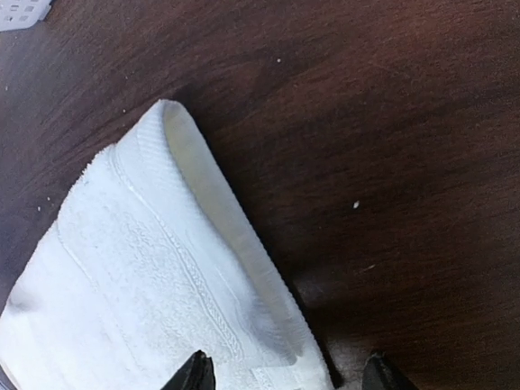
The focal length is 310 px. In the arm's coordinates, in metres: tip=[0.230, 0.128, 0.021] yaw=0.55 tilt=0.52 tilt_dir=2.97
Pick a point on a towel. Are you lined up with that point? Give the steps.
Towel: pixel (150, 272)
Spot straight below the gripper: (296, 354)
Offset right in the image ~ -0.063 m
Offset up in the image ~ 0.024 m
Image right, in the arm's axes = (cos(yaw), sin(yaw)) = (cos(0.55), sin(0.55)) = (0.853, 0.523)
Image up, in the arm's axes = (-sin(yaw), cos(yaw)) = (-0.523, 0.853)
Move = offset right * image right + offset up * image up = -0.063 * (0.853, 0.523) + 0.024 * (-0.523, 0.853) = (-0.066, -0.012) m
New position = tip + move = (0.230, 0.128) + (-0.066, -0.012) = (0.164, 0.116) m
Length of the move = sqrt((-0.066)**2 + (-0.012)**2) = 0.067 m
Lined up (within 0.02 m)? 0.067 >= 0.02, so no
